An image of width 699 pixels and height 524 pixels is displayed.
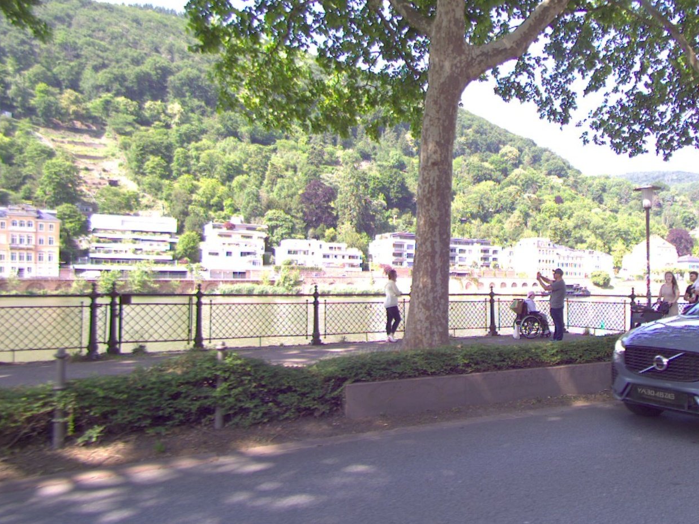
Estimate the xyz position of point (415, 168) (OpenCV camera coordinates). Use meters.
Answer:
(1.05, -1.41, 8.68)

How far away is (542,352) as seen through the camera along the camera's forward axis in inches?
277

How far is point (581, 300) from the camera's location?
1498cm

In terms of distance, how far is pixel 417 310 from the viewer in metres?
8.64

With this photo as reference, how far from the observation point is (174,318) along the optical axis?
11.6m

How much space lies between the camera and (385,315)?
526 inches

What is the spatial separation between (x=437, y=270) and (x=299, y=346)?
147 inches

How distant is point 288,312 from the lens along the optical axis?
500 inches

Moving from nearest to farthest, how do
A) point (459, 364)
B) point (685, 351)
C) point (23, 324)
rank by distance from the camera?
point (685, 351)
point (459, 364)
point (23, 324)

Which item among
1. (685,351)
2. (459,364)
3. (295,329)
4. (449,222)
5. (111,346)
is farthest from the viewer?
(295,329)

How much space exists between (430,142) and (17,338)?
7488mm

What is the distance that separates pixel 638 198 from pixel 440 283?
7.20 m

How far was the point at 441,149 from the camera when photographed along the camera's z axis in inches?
339

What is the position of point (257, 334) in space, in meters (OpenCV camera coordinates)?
(-1.92, 1.50, 12.40)

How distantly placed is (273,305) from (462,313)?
505 cm

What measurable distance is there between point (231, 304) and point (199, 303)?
0.63 meters

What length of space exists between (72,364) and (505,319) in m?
10.3

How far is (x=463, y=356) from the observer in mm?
6534

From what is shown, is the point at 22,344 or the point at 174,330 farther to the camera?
the point at 174,330

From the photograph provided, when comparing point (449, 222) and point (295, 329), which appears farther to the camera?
point (295, 329)

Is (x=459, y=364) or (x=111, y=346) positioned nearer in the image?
(x=459, y=364)

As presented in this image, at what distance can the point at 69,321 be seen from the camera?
10330 millimetres

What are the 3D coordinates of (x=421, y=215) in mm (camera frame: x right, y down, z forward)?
(1140, -697, 8650)
